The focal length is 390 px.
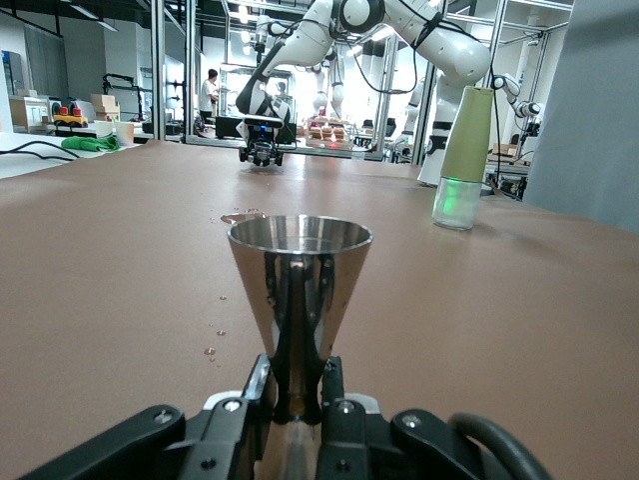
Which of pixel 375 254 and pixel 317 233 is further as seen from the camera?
pixel 375 254

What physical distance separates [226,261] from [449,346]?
9.62 inches

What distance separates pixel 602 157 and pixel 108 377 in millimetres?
1833

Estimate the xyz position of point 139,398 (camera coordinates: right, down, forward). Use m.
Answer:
(-0.101, 0.085, 0.211)

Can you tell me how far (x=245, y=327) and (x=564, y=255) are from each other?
1.674 feet

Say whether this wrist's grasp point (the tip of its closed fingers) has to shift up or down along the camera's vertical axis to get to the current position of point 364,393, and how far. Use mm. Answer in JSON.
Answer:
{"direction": "down", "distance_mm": 28}

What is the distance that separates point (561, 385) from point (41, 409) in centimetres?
31.4

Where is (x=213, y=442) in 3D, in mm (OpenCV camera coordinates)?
(-27, 49, 95)

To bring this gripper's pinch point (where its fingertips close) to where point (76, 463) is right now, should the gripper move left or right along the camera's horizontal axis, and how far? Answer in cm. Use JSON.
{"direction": "left", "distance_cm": 4.8}

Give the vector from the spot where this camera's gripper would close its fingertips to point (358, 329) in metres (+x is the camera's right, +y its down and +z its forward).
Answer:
(0.039, 0.005, 0.144)

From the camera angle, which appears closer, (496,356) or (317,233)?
(317,233)

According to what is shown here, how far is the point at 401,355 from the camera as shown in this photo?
27.9 cm

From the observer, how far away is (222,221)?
568 millimetres

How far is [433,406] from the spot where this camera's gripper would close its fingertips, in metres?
0.106

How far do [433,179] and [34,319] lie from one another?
105.6 cm

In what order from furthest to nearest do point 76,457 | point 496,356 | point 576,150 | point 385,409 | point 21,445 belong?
point 576,150
point 496,356
point 385,409
point 21,445
point 76,457

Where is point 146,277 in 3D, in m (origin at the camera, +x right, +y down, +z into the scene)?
(-0.164, 0.031, 0.359)

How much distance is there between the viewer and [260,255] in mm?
109

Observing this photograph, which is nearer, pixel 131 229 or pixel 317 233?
pixel 317 233

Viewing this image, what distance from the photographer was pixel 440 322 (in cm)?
33.3

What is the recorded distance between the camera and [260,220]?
144 mm

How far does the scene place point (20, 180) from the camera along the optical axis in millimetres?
692

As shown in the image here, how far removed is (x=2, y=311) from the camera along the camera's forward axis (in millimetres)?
279

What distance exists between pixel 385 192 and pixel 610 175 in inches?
42.56

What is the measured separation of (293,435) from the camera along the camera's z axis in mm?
135

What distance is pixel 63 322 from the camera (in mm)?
274

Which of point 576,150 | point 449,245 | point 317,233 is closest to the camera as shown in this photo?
point 317,233
